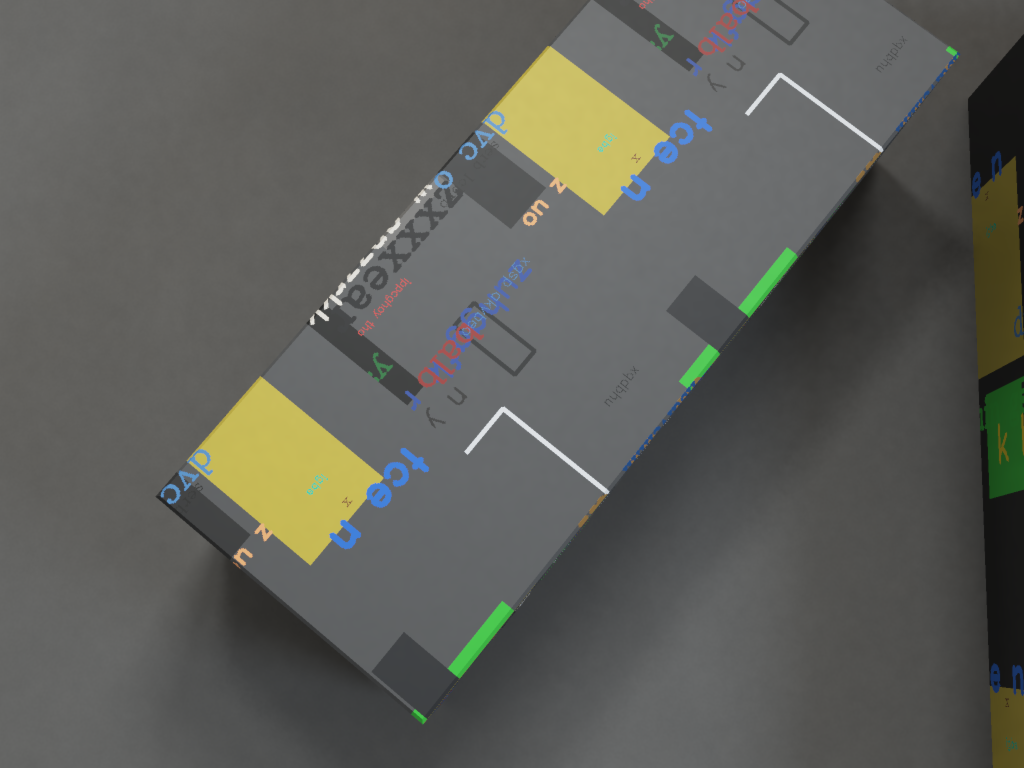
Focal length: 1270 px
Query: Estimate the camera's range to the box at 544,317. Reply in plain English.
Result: About 28.0 centimeters from the camera.
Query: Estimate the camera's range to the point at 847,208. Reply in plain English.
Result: About 35.7 centimeters from the camera.
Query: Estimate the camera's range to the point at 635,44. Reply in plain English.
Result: About 29.2 centimeters from the camera.
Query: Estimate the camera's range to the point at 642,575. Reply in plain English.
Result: About 33.7 centimeters from the camera.
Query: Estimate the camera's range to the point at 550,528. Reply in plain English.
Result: About 27.1 centimeters from the camera.
